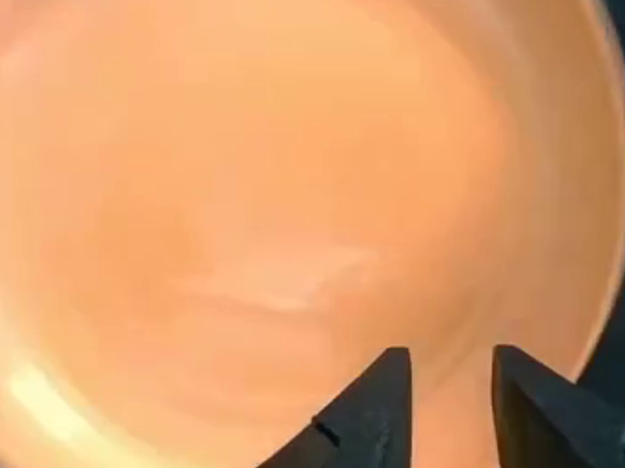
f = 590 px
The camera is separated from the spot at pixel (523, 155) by 19 cm.
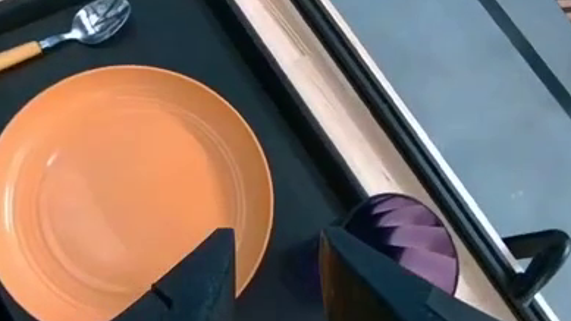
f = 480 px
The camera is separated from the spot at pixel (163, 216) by 44 cm.
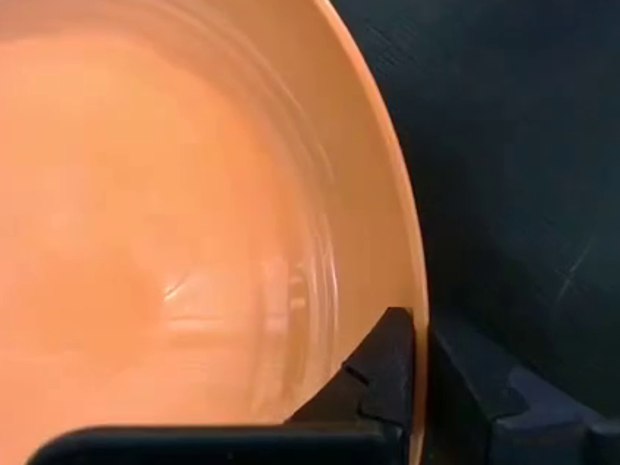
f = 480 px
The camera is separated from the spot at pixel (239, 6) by 14 cm.
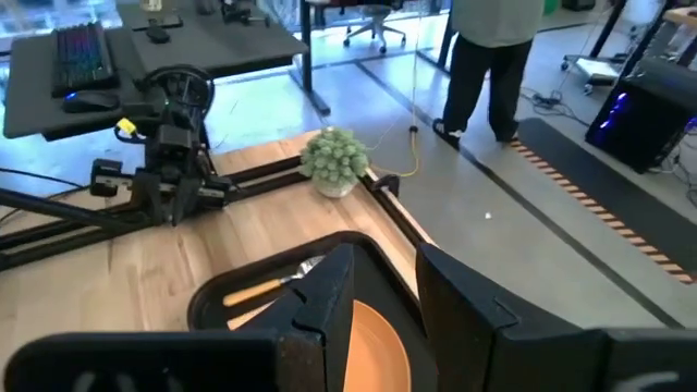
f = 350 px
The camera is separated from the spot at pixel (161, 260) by 66 cm.
